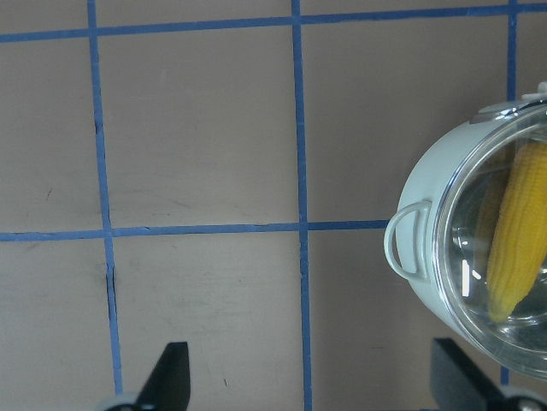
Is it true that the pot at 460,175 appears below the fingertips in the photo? No
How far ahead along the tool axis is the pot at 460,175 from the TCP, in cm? 17.1 cm
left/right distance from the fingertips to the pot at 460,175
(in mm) Right 139 mm
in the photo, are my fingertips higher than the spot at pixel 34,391 Yes
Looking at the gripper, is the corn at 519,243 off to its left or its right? Right
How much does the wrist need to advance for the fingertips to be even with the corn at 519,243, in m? 0.217 m
